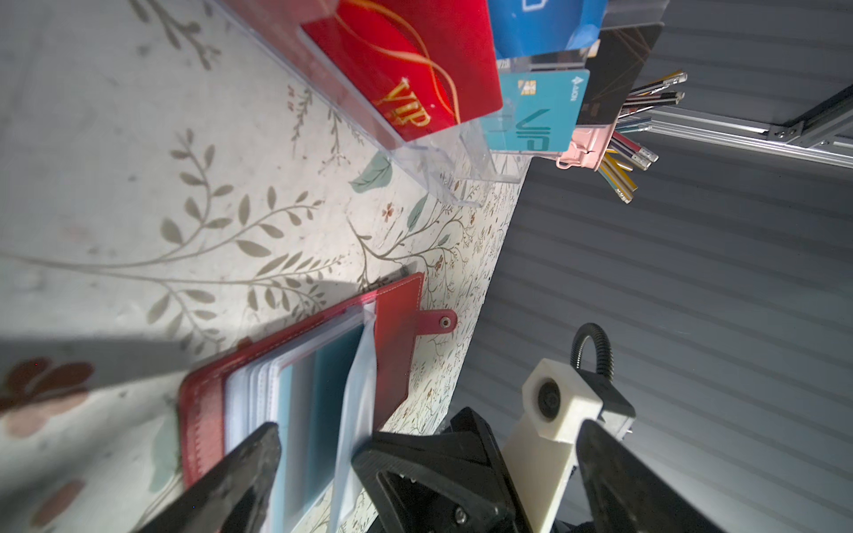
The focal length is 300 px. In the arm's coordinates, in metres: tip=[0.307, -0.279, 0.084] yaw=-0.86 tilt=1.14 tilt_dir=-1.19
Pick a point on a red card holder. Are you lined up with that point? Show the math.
Red card holder: pixel (404, 323)
Where the gripper would land if lowered vertically: (291, 367)
Gap right in the picture ≈ 0.085 m
Gap up in the picture ≈ -0.079 m (measured parallel to the ground, though from here the point appears above the landing spot)
Picture right, in the arm's axes = (cos(yaw), sin(yaw)) = (cos(-0.86), sin(-0.86)) = (0.652, -0.758)
Picture up, in the arm's axes = (-sin(yaw), cos(yaw)) = (0.758, 0.652)
Move = gap right · picture right + gap up · picture up = 0.085 · (0.652, -0.758) + (-0.079) · (0.758, 0.652) = (-0.004, -0.116) m
Goal = tip + move = (0.307, -0.279) + (-0.004, -0.116) = (0.303, -0.395) m
Distance to move = √((-0.004)² + (-0.116)²) = 0.116 m
Lined up (within 0.02 m)? 0.116 ≥ 0.02, so no
